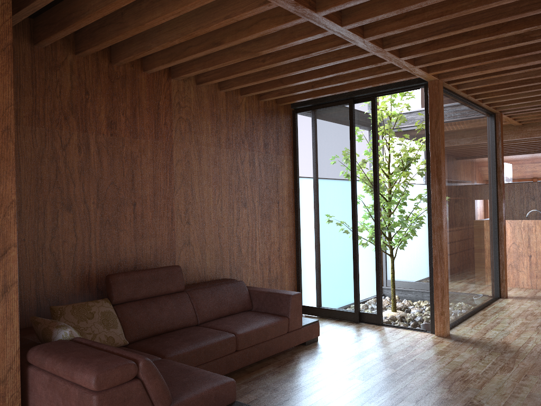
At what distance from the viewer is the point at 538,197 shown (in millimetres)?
8506

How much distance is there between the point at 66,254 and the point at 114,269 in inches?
15.5

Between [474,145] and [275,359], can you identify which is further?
[474,145]

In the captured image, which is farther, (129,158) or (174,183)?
(174,183)

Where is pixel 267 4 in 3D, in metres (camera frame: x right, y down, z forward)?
(-0.06, -1.09, 2.54)

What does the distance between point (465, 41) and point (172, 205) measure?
2545mm

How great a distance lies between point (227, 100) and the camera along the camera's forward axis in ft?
14.6

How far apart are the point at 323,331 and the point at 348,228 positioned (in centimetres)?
106

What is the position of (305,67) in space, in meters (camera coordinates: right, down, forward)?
(0.22, -1.10, 3.75)

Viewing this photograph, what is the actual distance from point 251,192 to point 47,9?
238cm

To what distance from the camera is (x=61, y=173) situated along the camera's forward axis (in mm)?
3187

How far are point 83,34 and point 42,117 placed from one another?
64 centimetres

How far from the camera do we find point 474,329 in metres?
4.41

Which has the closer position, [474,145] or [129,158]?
[129,158]

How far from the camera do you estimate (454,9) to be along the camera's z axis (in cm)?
273

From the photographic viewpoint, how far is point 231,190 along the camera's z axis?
14.6 ft

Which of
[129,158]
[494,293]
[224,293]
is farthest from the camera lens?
[494,293]

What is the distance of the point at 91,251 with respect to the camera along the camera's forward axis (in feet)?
11.0

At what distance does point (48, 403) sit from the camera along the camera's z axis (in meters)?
2.08

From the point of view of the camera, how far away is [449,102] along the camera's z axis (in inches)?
181

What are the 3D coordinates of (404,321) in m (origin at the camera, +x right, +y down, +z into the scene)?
(1.44, 1.32, 5.32)

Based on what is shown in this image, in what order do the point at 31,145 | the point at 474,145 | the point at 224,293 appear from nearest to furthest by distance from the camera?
the point at 31,145, the point at 224,293, the point at 474,145

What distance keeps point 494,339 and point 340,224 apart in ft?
5.77
